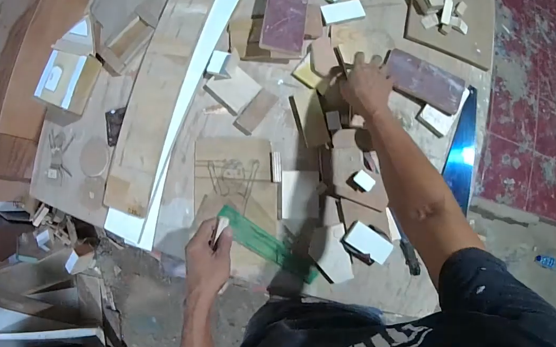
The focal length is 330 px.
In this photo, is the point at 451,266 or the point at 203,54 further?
the point at 203,54

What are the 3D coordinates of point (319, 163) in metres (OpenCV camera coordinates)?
(0.087, -0.022, 0.693)

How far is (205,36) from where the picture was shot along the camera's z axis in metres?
0.69

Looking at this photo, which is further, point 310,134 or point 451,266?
point 310,134

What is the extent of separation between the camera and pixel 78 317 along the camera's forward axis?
134.2 cm

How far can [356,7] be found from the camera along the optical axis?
2.266ft

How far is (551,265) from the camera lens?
51.85 inches

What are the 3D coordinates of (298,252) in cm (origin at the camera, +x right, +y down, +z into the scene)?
(4.5, 17.4, 70.4)

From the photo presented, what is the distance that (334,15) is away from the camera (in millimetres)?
691

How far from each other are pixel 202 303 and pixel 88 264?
4.229ft

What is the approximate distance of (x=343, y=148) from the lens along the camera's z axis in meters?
0.69

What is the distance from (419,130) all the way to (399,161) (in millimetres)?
329

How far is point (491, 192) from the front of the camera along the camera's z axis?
126.9 centimetres

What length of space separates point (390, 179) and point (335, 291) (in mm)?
360

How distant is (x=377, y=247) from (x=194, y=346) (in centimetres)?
43.2

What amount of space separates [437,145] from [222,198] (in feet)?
1.66

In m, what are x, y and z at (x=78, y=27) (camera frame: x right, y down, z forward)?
(-0.485, -0.357, 0.627)

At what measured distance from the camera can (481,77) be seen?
0.70m

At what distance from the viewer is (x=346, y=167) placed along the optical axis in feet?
2.22

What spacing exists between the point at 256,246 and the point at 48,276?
129.9 cm
